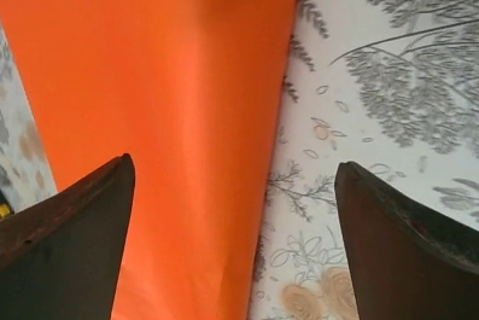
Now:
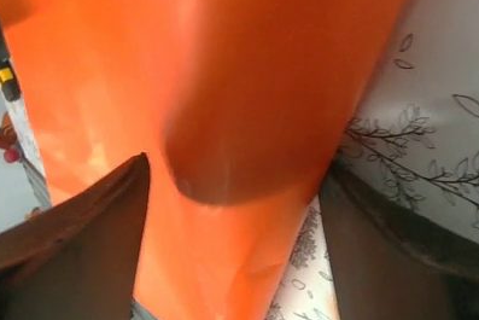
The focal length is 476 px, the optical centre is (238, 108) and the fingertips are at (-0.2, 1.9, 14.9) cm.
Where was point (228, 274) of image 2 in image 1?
[217, 279]
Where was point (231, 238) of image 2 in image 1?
[217, 243]
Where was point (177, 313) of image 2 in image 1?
out of view
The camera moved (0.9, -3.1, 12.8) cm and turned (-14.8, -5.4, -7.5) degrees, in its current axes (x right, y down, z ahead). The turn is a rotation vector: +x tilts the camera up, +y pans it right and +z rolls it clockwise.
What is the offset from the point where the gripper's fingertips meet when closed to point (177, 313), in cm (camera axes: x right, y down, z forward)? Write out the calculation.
In image 1: out of view, so can't triangulate
Estimated depth ≈ 23.2 cm
Right of the camera = (x - centre x) * depth / focal length = (177 - 238) * 23.2 / 476 = -3.0 cm
Down from the camera = (y - centre y) * depth / focal length = (313 - 108) * 23.2 / 476 = 10.0 cm
From the fingertips = (right, down, depth) - fingertips = (-3.0, 10.0, 23.2) - (-0.2, 1.9, 14.9) = (-2.8, 8.1, 8.3) cm
Would closing now pinch that exact spot? no
